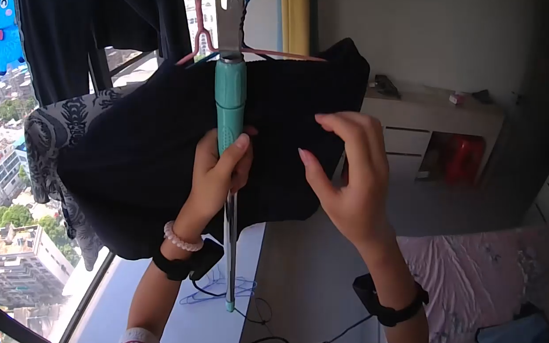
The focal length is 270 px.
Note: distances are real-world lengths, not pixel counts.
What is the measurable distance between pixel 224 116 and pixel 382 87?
6.604ft

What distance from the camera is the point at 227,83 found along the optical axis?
0.230 m

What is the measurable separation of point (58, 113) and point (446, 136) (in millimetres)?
2711

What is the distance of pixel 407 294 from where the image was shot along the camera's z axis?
11.06 inches

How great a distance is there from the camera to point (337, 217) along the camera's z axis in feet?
0.838

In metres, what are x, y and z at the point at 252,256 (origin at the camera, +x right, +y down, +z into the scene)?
(-0.097, 0.406, 1.246)

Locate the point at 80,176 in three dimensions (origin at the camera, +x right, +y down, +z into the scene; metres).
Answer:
(-0.228, 0.013, 0.264)

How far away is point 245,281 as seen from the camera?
3.716ft

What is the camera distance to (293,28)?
115.2 centimetres

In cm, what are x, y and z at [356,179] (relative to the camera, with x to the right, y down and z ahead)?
(7.1, 0.8, 22.8)

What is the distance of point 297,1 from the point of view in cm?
107.2

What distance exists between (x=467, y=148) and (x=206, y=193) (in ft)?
9.221

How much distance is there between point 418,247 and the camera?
1236 mm

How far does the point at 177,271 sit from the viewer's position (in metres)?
0.331

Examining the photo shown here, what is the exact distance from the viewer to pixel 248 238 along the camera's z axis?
4.310 ft
